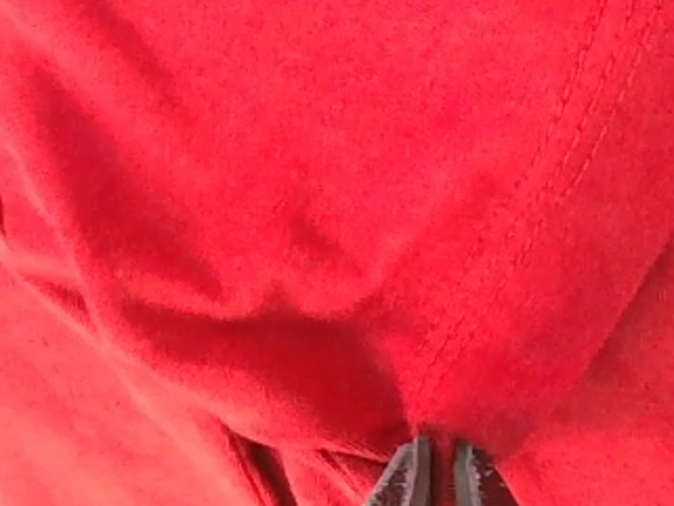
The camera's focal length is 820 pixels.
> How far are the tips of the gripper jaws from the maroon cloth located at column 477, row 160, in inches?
About 2.1 in.
